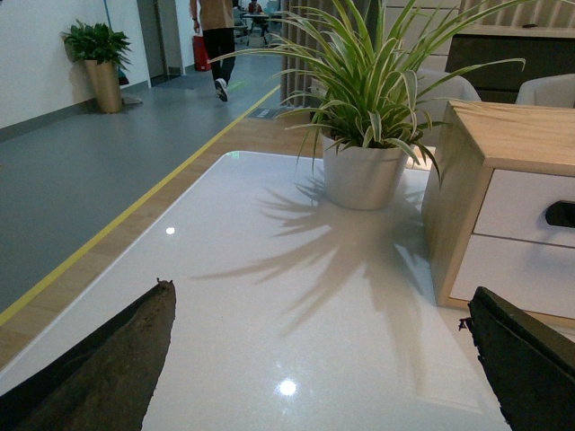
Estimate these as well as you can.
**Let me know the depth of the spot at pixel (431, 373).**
0.39 m

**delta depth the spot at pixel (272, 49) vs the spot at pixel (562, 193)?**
0.24 m

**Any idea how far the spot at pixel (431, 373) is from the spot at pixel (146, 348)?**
0.39 m

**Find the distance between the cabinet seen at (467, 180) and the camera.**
0.41 m

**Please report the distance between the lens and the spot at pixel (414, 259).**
0.57 m

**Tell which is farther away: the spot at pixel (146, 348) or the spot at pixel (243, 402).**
the spot at pixel (243, 402)

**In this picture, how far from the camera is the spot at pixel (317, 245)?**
0.60 m

